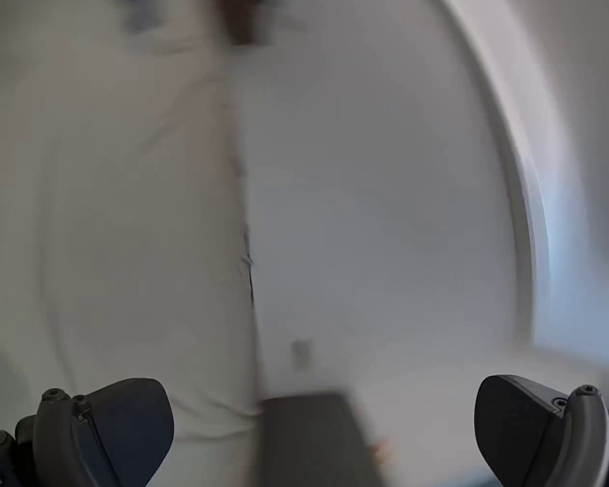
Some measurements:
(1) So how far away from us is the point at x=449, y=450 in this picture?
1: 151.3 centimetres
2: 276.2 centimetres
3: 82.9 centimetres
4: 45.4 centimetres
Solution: 3: 82.9 centimetres
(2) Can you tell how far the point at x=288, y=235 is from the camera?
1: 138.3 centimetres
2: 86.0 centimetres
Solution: 2: 86.0 centimetres
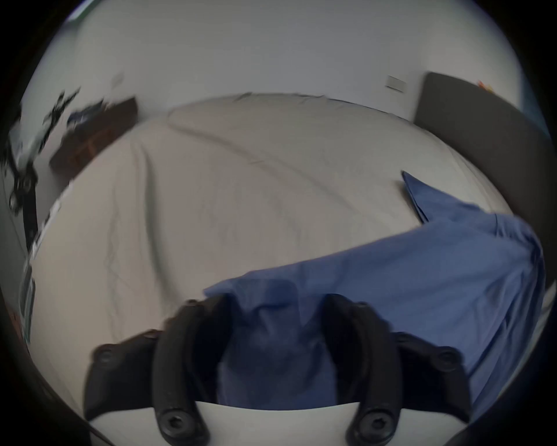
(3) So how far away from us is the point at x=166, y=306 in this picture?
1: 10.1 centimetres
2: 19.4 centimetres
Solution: 1: 10.1 centimetres
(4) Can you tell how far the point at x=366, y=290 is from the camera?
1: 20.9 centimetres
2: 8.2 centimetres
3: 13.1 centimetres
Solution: 3: 13.1 centimetres
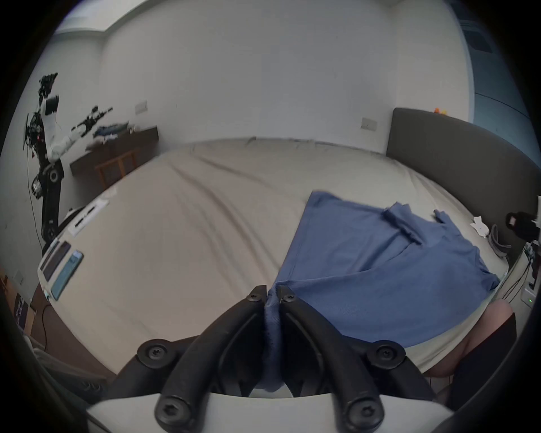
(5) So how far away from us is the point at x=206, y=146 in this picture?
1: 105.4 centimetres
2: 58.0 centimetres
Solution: 1: 105.4 centimetres
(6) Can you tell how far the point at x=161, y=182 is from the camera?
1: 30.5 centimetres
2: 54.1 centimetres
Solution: 2: 54.1 centimetres
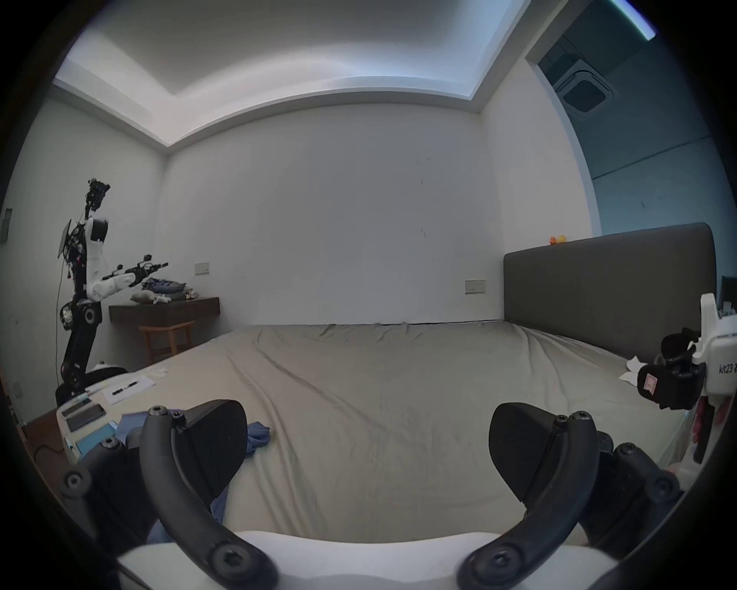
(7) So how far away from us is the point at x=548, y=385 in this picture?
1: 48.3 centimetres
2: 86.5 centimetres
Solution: 1: 48.3 centimetres
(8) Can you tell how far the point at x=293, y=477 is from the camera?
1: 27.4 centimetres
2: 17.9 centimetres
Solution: 1: 27.4 centimetres
